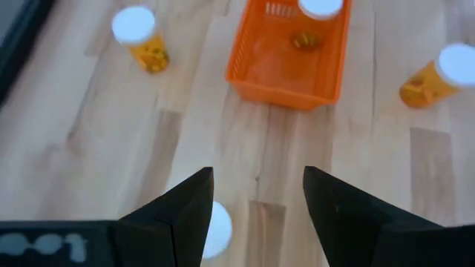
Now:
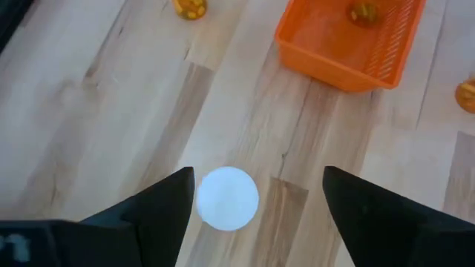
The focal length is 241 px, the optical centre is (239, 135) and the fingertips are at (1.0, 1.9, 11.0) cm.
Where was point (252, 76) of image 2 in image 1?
[217, 111]
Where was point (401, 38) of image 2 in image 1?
[336, 59]
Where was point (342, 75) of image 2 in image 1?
[293, 99]
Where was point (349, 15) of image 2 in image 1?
[294, 44]
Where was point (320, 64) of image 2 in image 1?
[273, 94]
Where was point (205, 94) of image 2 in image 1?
[178, 135]
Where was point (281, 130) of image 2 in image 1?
[251, 155]
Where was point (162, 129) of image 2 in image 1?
[143, 172]
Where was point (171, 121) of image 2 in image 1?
[150, 164]
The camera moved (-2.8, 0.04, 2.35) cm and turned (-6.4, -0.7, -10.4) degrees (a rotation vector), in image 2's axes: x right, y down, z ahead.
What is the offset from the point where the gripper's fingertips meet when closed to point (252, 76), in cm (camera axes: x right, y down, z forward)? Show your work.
In image 1: (217, 111)
Lens distortion: small
Without the rotation = (217, 111) rotated by (6.4, 0.7, 10.4) degrees = (227, 80)
Parallax in x = 227 - 252 = -25 px
Pixels from centre = 227 - 239 = -12 px
Depth = (focal length * move right - pixels from centre * move ahead) / parallax = (241 * (-2.8) - (-12) * 2.35) / (-25) = (-674.8 - (-28.2)) / (-25) = -646.6 / (-25) = 25.9 cm
Right of the camera = (x - centre x) * depth / focal length = (252 - 239) * 25.9 / 241 = 1.4 cm
Down from the camera = (y - centre y) * depth / focal length = (76 - 135) * 25.9 / 241 = -6.3 cm
Offset = (right, down, depth) - fingertips = (1.4, -6.3, 25.9) - (1.0, 1.9, 11.0) = (0.4, -8.2, 14.9) cm
Would the fingertips close on that exact spot? no
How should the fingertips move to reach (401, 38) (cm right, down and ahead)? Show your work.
In image 1: (336, 59)
Lens distortion: small
Without the rotation = (336, 59) rotated by (6.4, 0.7, 10.4) degrees = (358, 48)
Parallax in x = 358 - 401 = -43 px
Pixels from centre = 358 - 239 = 119 px
Depth = (focal length * move right - pixels from centre * move ahead) / parallax = (241 * (-2.8) - 119 * 2.35) / (-43) = (-674.8 - 279.65) / (-43) = -954.45 / (-43) = 22.2 cm
Right of the camera ~ 15.2 cm
Down from the camera ~ -9.0 cm
Offset = (right, down, depth) - fingertips = (15.2, -9.0, 22.2) - (1.0, 1.9, 11.0) = (14.2, -10.9, 11.2) cm
Would the fingertips close on that exact spot? no
